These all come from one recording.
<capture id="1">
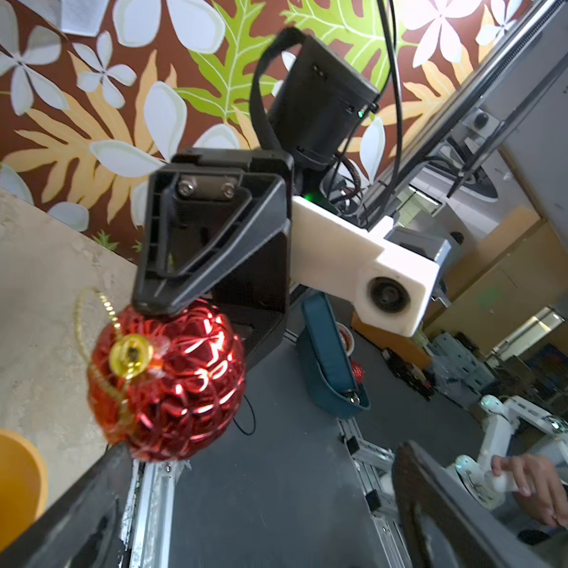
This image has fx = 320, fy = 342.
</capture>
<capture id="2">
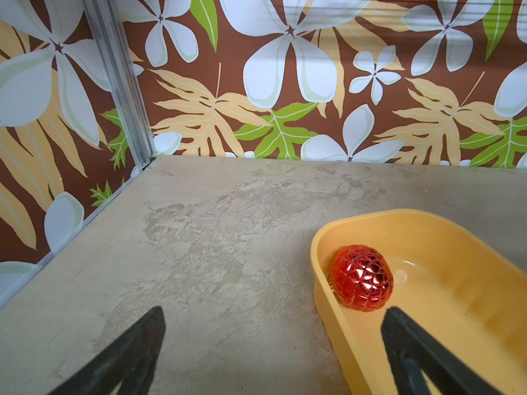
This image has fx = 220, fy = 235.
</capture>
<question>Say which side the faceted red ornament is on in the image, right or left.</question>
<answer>right</answer>
